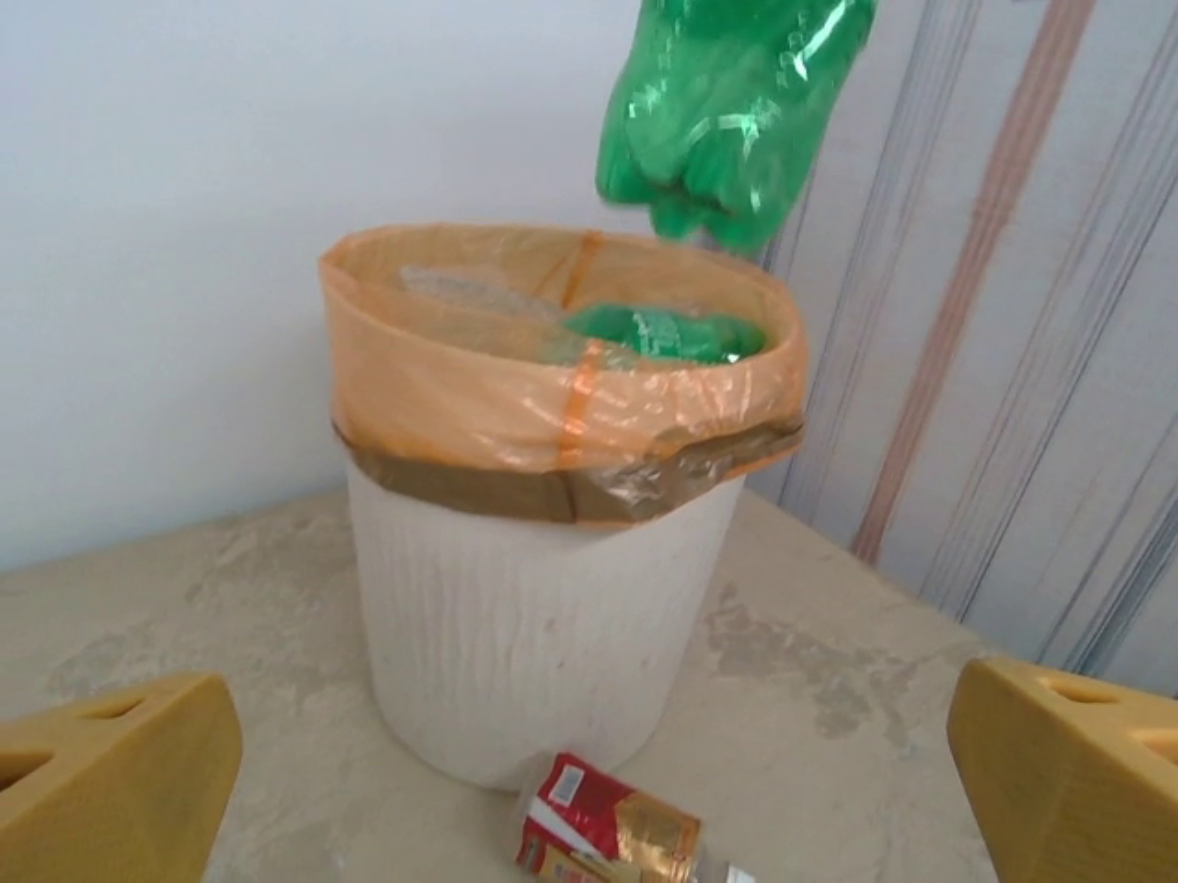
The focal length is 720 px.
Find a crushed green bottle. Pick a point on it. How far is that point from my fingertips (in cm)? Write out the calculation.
Where the fingertips would meet: pixel (587, 698), depth ≈ 9.4 cm
Crushed green bottle: pixel (722, 102), depth ≈ 19.8 cm
Forward = object depth - fingertip depth = 19.8 - 9.4 = 10.4 cm
Right of the fingertips ≈ 3.8 cm
Down from the fingertips ≈ -12.7 cm
Distance = √(forward² + right² + down²) = √(10.4² + 3.8² + (-12.7)²) = 16.8 cm
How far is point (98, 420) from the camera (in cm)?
58.4
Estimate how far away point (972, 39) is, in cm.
61.7
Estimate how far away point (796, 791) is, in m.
0.48
